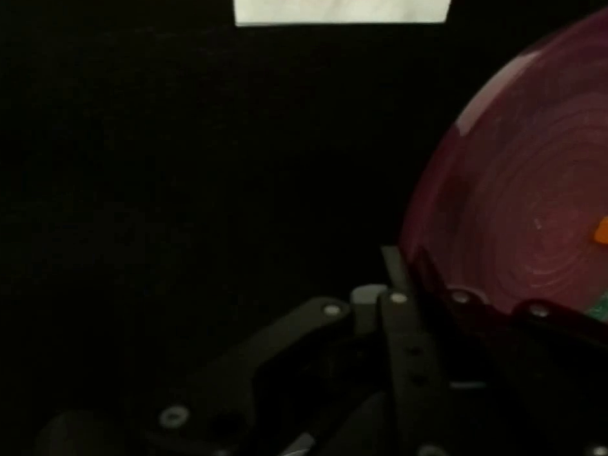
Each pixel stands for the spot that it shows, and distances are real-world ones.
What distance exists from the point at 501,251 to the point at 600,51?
0.08 metres

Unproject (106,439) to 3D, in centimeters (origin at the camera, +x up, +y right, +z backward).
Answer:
(-3.6, -3.3, -8.0)

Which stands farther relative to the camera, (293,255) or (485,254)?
(293,255)

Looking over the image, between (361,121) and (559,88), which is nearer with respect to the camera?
(559,88)

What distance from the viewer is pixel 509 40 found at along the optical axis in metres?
0.39

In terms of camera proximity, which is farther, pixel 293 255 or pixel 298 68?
pixel 293 255

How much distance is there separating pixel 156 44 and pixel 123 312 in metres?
0.19

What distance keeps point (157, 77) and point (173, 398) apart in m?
0.24

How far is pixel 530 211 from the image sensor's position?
18.9 cm

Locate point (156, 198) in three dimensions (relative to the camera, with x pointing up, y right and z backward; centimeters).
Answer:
(2.0, -9.9, -32.0)

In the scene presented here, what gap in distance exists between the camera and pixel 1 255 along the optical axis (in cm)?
29.3

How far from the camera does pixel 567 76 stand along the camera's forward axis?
16.5 centimetres

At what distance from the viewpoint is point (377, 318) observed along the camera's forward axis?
0.396ft

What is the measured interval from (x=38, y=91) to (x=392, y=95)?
239 millimetres

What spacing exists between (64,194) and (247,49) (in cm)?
14.5

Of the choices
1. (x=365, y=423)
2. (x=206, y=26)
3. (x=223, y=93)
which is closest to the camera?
(x=365, y=423)

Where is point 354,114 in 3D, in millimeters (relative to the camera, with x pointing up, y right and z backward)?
(86, 38, -359)

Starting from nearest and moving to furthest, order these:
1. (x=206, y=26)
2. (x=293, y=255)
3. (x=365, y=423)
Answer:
(x=365, y=423)
(x=206, y=26)
(x=293, y=255)

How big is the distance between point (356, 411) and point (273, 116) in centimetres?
27.0

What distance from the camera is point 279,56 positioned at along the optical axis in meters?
0.31

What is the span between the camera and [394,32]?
1.125 ft

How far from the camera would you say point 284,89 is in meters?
0.33

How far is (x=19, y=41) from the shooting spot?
0.25 meters
